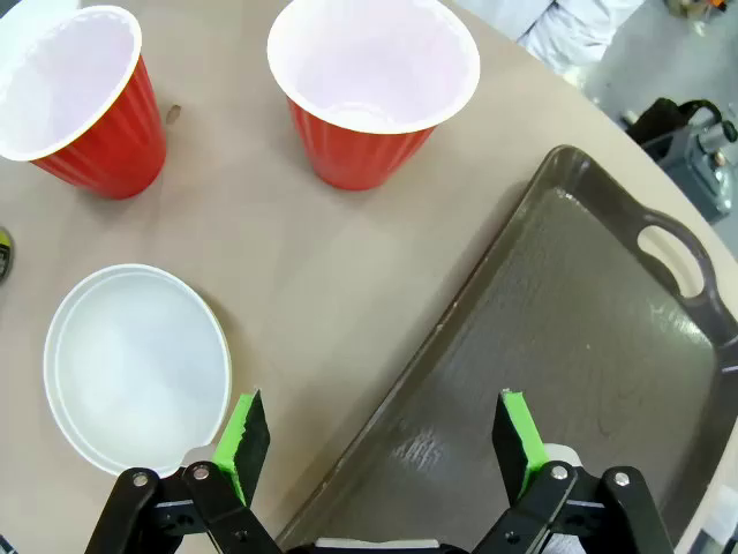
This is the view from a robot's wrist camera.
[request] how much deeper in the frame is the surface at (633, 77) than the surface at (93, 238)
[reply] 90.9 cm.
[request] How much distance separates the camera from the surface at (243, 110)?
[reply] 26.3 cm.
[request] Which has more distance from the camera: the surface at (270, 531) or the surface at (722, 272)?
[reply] The surface at (722, 272).
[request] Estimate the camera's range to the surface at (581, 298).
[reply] 26.7 cm.
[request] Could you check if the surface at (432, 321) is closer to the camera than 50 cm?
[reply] Yes.
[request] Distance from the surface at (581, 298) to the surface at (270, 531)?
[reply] 25.7 cm.
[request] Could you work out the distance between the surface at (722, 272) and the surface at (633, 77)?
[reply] 127.9 cm.
